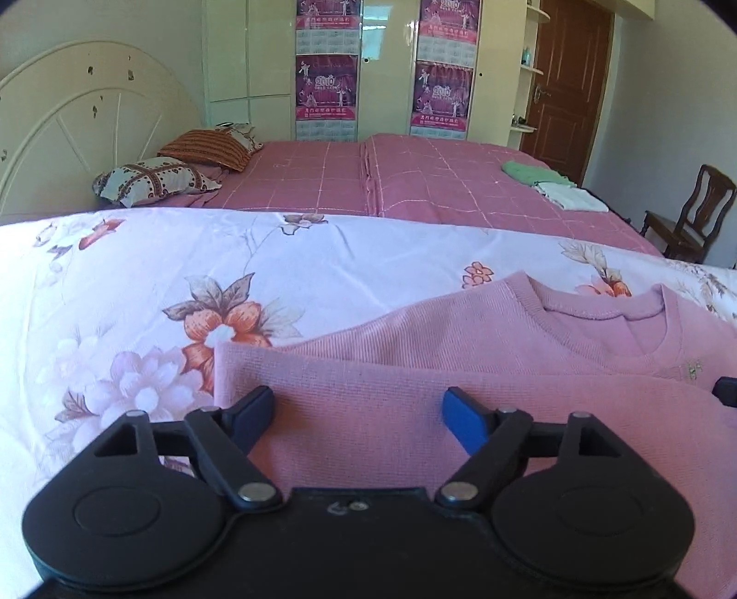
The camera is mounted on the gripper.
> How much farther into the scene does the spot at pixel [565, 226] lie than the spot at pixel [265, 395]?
30 inches.
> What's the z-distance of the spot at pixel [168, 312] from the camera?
7 inches.
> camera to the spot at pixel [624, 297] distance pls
9 inches.
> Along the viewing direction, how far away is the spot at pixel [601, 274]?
10 inches.
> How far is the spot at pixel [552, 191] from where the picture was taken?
42 inches.
